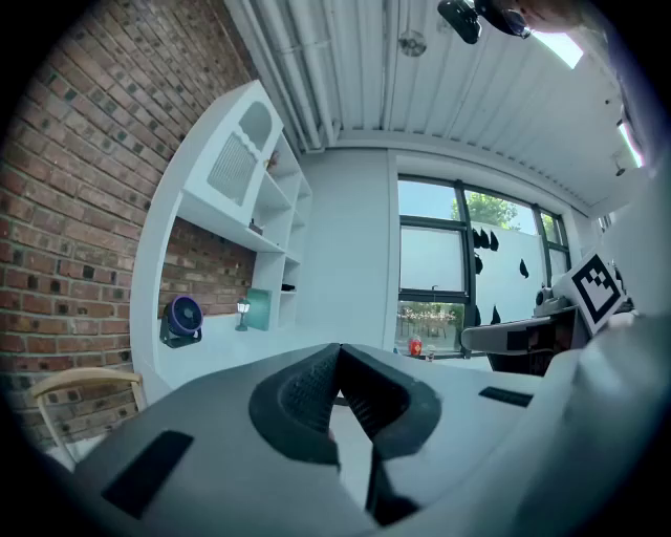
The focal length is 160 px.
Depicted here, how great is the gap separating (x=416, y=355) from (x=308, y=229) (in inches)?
68.70

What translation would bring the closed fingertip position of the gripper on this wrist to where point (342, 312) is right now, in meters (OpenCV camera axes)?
(0.029, 0.347, 1.180)

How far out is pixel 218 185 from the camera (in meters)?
0.44

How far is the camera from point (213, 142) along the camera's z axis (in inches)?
13.92

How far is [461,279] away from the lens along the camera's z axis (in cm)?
154.1

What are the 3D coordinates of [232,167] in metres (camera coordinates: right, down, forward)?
(-0.395, -0.363, 0.474)

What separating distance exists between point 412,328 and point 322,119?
7.465 ft

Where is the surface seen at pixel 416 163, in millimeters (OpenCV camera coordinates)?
(956, -1228, 1618)

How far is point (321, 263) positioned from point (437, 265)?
1.28m

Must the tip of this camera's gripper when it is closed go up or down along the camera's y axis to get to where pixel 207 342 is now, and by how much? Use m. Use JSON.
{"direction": "down", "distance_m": 0.281}

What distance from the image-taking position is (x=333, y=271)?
1.36m

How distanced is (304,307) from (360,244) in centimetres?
73.5

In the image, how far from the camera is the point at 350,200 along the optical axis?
1.50m

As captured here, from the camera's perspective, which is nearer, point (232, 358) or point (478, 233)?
point (232, 358)

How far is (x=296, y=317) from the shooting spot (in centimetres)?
130.2

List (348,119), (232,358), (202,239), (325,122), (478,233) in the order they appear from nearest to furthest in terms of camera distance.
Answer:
(232,358)
(202,239)
(325,122)
(348,119)
(478,233)

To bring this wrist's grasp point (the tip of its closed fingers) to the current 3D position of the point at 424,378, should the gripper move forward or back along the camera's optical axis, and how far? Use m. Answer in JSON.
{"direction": "back", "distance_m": 0.054}

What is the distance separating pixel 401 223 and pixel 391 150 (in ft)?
2.96

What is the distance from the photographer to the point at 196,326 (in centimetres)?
47.7

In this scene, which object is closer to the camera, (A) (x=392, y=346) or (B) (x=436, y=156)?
(A) (x=392, y=346)

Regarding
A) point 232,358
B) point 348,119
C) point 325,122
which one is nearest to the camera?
point 232,358

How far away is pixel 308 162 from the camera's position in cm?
167.7

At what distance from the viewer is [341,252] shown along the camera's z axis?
139.5 cm

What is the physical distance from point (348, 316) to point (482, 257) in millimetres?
1787

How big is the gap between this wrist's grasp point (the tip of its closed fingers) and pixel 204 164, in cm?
59.9

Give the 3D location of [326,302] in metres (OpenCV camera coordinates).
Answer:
(-0.095, 0.326, 1.314)

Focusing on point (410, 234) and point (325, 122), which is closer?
point (325, 122)
